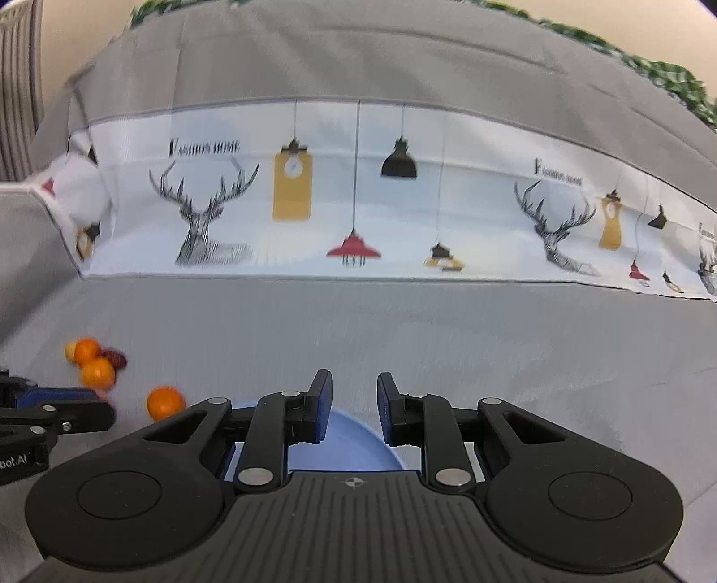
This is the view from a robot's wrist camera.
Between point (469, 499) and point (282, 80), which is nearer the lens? point (469, 499)
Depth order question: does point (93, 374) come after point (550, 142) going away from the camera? no
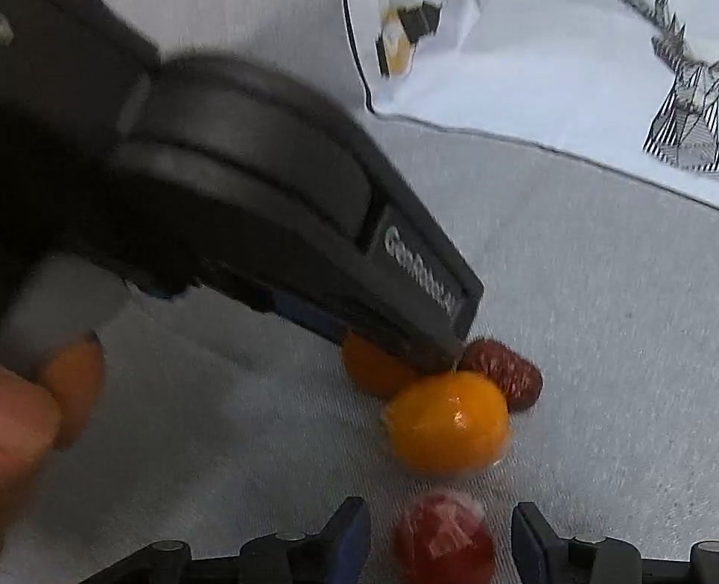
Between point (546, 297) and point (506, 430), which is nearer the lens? point (506, 430)
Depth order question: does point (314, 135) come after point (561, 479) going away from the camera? no
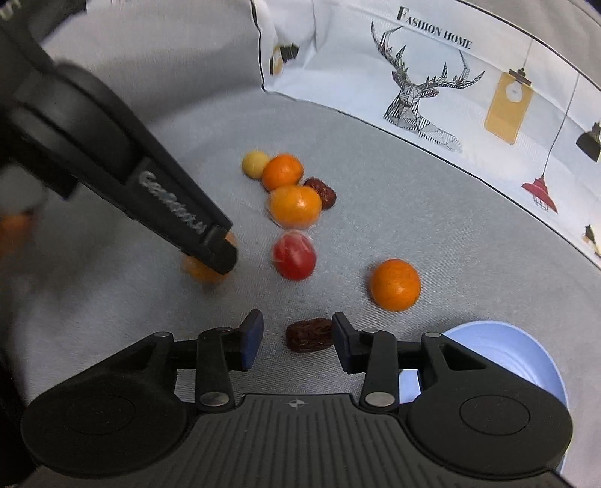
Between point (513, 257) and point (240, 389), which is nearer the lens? point (240, 389)
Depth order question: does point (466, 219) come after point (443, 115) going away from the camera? no
